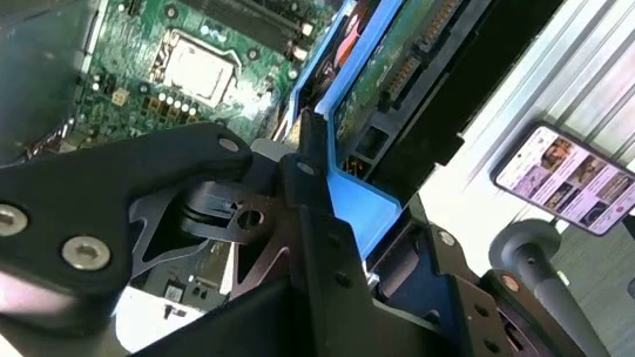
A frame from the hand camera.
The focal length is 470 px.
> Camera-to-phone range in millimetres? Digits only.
471
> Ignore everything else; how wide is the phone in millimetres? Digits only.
81
